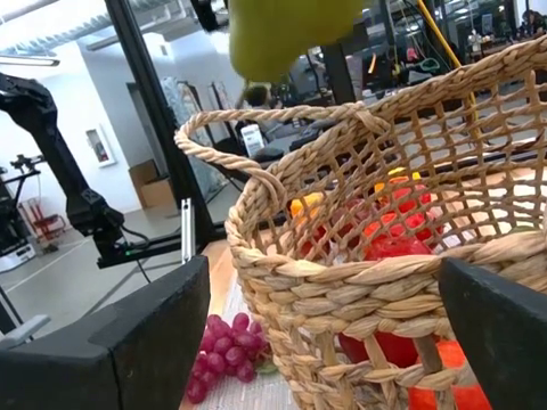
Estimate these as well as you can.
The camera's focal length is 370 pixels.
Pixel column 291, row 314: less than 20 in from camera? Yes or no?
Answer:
yes
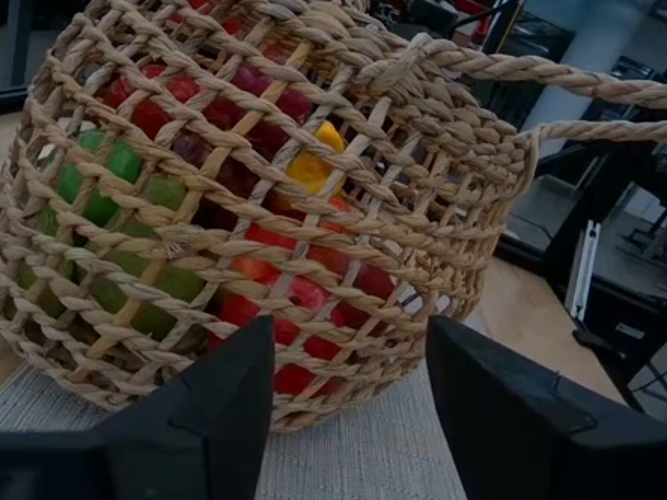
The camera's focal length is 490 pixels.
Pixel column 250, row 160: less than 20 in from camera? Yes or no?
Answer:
yes
